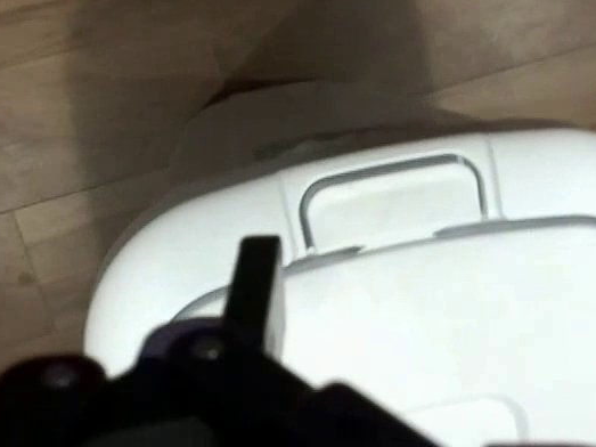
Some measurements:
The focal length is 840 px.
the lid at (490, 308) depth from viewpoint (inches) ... 16
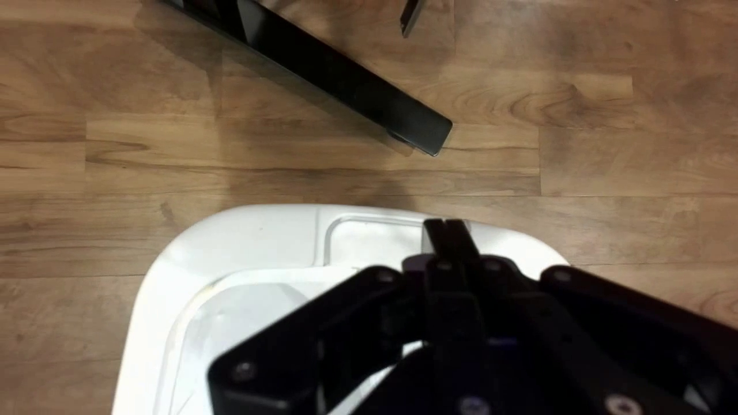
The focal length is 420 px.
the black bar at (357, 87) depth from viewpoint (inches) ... 31
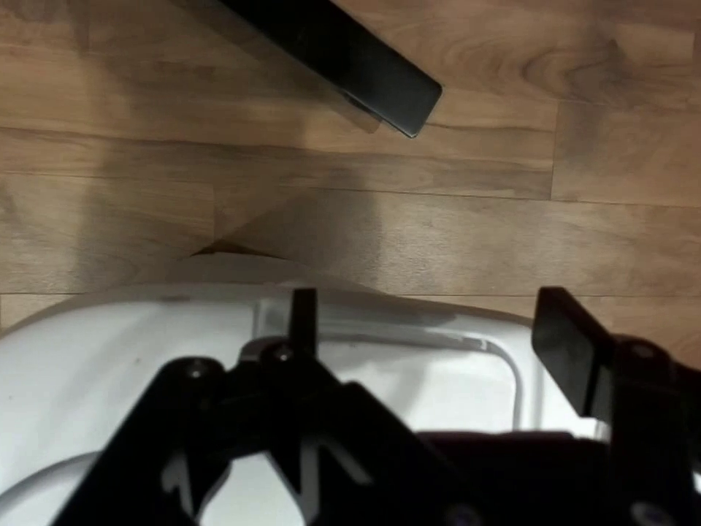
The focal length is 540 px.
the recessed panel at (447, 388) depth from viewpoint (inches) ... 7
